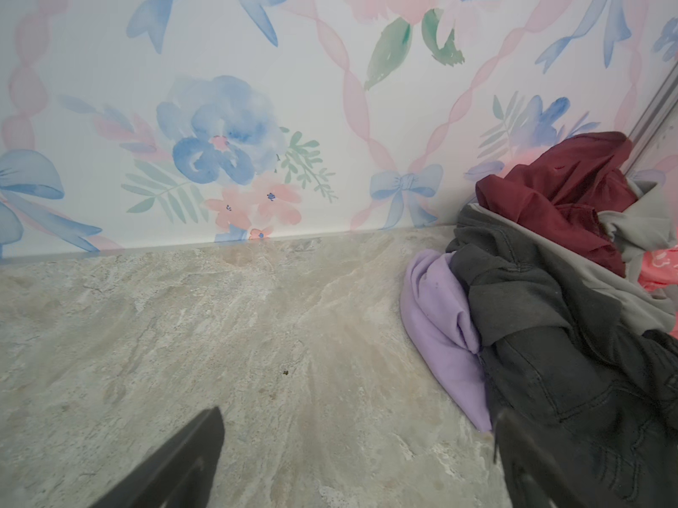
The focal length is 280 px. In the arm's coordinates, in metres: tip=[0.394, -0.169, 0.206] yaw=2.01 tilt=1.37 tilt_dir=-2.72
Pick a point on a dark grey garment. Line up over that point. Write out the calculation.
Dark grey garment: at (631, 392)
Going straight down, the gripper lands: below the image
Gap right in the image ≈ 0.294 m
Gap up in the image ≈ 0.102 m
Image right, in the arm's axes = (cos(yaw), sin(yaw)) = (cos(2.01), sin(2.01)) = (-0.425, 0.905)
Image up, in the arm's axes = (-sin(yaw), cos(yaw)) = (-0.905, -0.425)
Move = gap right × image right + gap up × image up = 0.294 × (-0.425, 0.905) + 0.102 × (-0.905, -0.425) = (-0.217, 0.223) m
New position = tip + move = (0.394, -0.169) + (-0.217, 0.223) = (0.177, 0.054) m
Length of the move = √((-0.217)² + 0.223²) = 0.311 m
Lined up to begin with (within 0.02 m)? 0.311 ≥ 0.02, so no
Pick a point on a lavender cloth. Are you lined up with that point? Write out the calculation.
Lavender cloth: at (442, 332)
Going straight down, the gripper lands: below the image
Gap right in the image ≈ 0.122 m
Gap up in the image ≈ 0.175 m
Image right, in the arm's axes = (cos(yaw), sin(yaw)) = (cos(2.01), sin(2.01)) = (-0.425, 0.905)
Image up, in the arm's axes = (-sin(yaw), cos(yaw)) = (-0.905, -0.425)
Move = gap right × image right + gap up × image up = 0.122 × (-0.425, 0.905) + 0.175 × (-0.905, -0.425) = (-0.210, 0.036) m
New position = tip + move = (0.394, -0.169) + (-0.210, 0.036) = (0.184, -0.133) m
Length of the move = √((-0.210)² + 0.036²) = 0.213 m
Lined up (within 0.02 m)? 0.213 ≥ 0.02, so no
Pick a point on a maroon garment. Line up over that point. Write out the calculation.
Maroon garment: at (552, 193)
Going straight down, the gripper lands: below the image
Gap right in the image ≈ 0.257 m
Gap up in the image ≈ 0.288 m
Image right, in the arm's axes = (cos(yaw), sin(yaw)) = (cos(2.01), sin(2.01)) = (-0.425, 0.905)
Image up, in the arm's axes = (-sin(yaw), cos(yaw)) = (-0.905, -0.425)
Move = gap right × image right + gap up × image up = 0.257 × (-0.425, 0.905) + 0.288 × (-0.905, -0.425) = (-0.370, 0.110) m
New position = tip + move = (0.394, -0.169) + (-0.370, 0.110) = (0.024, -0.059) m
Length of the move = √((-0.370)² + 0.110²) = 0.386 m
Lined up to begin with (within 0.02 m)? 0.386 ≥ 0.02, so no
